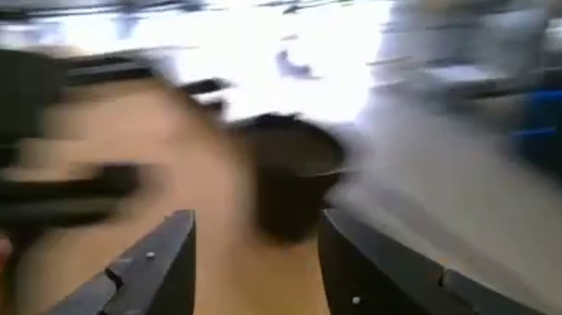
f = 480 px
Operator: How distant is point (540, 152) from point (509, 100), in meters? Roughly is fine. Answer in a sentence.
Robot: My estimate is 0.4 metres.
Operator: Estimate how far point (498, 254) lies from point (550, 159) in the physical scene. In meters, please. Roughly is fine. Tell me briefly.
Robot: Looks like 1.3 metres.
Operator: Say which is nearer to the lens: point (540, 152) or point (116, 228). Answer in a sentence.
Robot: Pretty sure it's point (116, 228).
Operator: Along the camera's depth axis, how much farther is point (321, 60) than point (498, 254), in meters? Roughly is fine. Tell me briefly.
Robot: Something like 1.4 metres.
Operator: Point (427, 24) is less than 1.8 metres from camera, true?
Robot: No.
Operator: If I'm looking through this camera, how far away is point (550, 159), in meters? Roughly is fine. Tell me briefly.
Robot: Approximately 3.1 metres.
